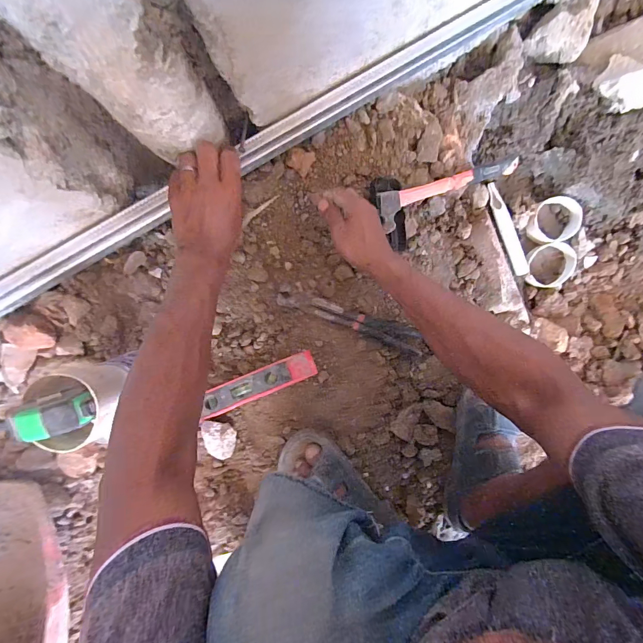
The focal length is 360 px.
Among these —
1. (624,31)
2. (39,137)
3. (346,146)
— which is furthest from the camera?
(624,31)

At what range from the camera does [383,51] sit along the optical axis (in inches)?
16.55

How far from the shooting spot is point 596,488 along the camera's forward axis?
0.235 meters

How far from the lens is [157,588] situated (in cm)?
23.1

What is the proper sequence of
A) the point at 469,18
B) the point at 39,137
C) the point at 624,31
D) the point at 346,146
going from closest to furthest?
the point at 39,137 < the point at 469,18 < the point at 346,146 < the point at 624,31

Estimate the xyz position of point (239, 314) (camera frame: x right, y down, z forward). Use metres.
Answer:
(-0.119, -0.009, 0.549)

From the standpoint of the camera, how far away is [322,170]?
547mm

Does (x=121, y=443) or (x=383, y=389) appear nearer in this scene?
(x=121, y=443)

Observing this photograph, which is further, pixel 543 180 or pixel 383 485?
pixel 543 180

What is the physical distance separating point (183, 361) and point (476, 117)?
0.611 m

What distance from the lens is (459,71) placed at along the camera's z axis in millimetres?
597

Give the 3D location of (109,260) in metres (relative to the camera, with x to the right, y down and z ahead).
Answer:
(-0.294, -0.084, 0.532)

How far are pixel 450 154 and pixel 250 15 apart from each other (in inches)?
14.60

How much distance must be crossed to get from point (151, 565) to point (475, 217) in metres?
0.652

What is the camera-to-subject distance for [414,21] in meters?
0.402

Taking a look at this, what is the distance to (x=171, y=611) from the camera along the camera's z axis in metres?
0.224

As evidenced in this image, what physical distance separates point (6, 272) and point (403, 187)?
507 mm

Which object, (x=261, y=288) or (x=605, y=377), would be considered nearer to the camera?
(x=261, y=288)

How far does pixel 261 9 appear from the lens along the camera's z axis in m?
0.274

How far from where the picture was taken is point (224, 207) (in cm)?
40.6

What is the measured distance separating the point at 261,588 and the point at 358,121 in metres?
0.565

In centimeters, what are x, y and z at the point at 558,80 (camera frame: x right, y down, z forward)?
(42.3, -42.7, 60.8)

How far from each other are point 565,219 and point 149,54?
2.383ft
